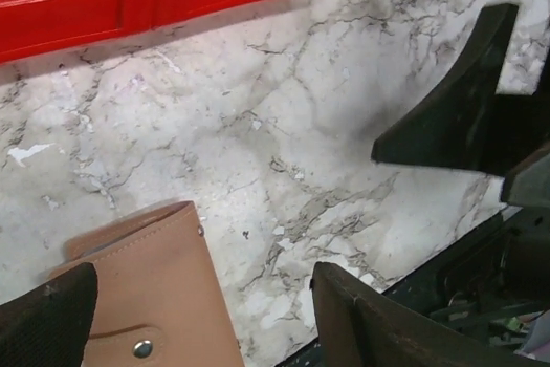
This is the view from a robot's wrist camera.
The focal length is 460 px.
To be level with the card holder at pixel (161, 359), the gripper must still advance 1.0 cm.
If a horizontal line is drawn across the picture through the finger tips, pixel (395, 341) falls below it.
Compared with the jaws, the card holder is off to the left.
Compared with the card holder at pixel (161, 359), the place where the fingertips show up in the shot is higher.
